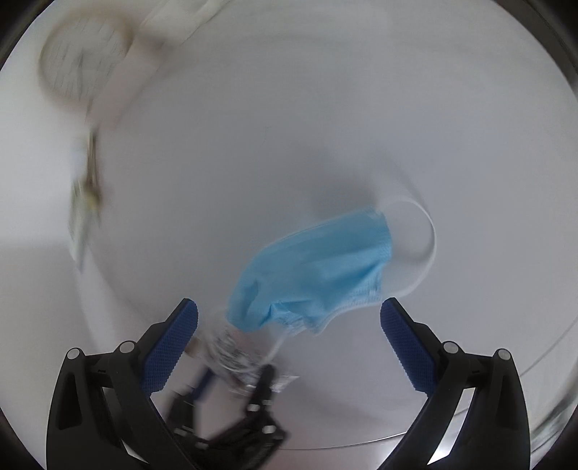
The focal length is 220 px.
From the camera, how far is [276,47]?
7.45 inches

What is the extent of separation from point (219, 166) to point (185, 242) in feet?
0.304

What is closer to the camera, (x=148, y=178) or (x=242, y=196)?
(x=242, y=196)

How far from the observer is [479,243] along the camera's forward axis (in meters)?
0.128

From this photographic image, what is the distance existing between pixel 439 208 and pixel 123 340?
0.529 metres

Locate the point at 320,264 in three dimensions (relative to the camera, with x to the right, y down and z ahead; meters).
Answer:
(0.020, 0.016, 0.133)

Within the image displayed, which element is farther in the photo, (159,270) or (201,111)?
(159,270)

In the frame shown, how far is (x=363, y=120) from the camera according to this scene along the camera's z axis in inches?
6.34

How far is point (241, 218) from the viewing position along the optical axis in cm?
20.5

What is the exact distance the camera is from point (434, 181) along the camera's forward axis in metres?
0.142

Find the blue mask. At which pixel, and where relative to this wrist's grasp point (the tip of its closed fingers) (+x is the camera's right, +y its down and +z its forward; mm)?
(314, 275), offset (15, -15, 2)

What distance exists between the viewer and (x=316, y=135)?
0.580 ft

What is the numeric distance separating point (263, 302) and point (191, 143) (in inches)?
8.06

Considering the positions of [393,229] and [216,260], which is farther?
[216,260]

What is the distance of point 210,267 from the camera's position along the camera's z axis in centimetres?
22.0

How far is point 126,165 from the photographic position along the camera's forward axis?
29.5cm

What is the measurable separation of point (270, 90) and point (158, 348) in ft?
0.763

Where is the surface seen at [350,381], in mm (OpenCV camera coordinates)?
(57, 131, 168)
